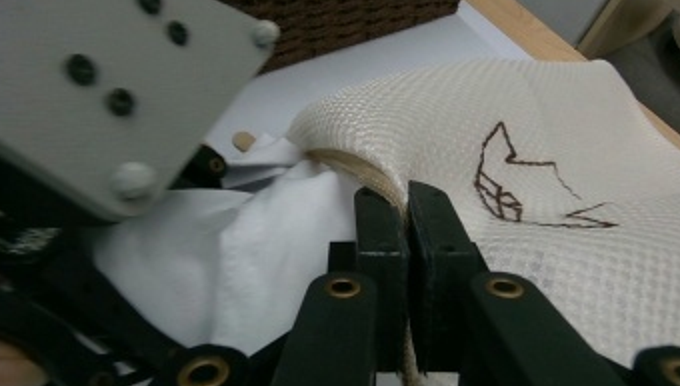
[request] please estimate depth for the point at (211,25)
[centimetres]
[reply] Approx. 9.1 cm.
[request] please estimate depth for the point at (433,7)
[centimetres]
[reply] Approx. 36.5 cm.
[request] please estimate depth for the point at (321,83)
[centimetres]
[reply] Approx. 31.7 cm.
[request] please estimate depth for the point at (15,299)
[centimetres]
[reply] Approx. 10.5 cm.
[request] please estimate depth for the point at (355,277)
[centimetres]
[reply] Approx. 7.3 cm.
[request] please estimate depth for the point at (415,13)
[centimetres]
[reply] Approx. 35.6 cm.
